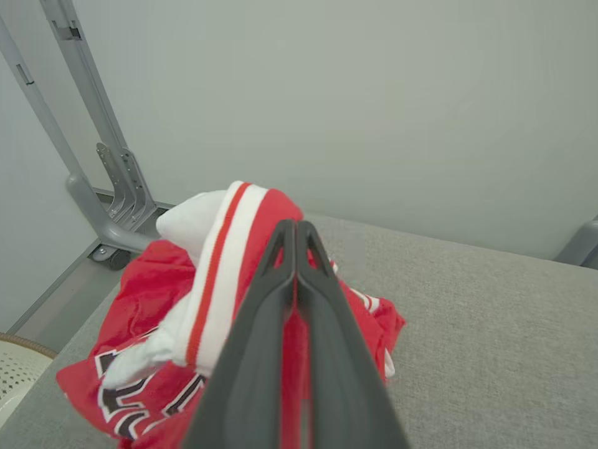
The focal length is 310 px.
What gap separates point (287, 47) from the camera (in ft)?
1.17

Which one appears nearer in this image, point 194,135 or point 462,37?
point 462,37

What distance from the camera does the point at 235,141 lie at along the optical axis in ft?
1.51

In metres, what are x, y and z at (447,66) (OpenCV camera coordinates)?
(0.179, -0.191, 0.364)

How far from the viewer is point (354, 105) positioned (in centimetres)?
40.6

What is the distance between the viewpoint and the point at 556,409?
0.17 meters

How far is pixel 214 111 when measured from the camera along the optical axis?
0.43 metres

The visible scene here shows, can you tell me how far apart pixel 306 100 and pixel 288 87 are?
3.0cm

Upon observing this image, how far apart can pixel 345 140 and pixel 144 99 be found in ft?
0.98

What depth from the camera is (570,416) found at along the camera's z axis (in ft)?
0.55

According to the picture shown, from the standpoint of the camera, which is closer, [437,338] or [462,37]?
[437,338]

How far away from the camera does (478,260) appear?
24.8 centimetres

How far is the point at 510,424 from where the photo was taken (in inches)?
6.64

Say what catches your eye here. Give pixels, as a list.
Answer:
- red-and-white garment [148, 293]

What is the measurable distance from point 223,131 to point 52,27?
251 mm

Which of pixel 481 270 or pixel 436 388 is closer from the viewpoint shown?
pixel 436 388

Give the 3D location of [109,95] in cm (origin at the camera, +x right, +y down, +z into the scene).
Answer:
(-27.5, -18.8, 41.8)

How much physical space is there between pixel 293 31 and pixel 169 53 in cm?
16.0
